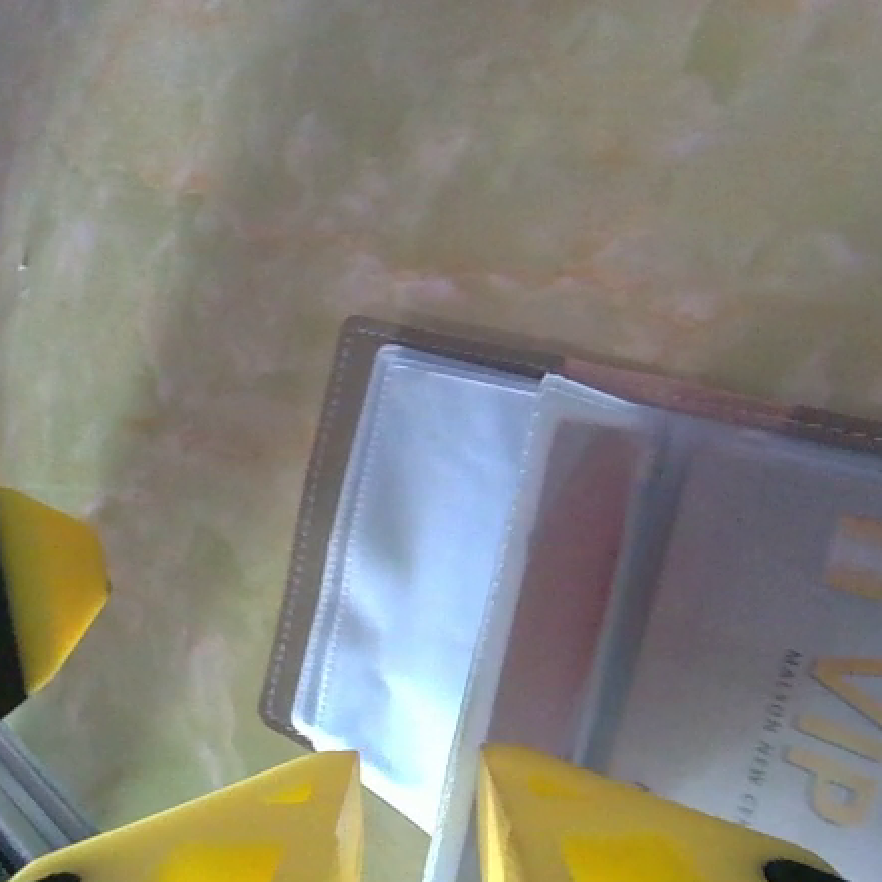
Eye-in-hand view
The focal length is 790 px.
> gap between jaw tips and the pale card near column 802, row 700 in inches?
2.5 inches
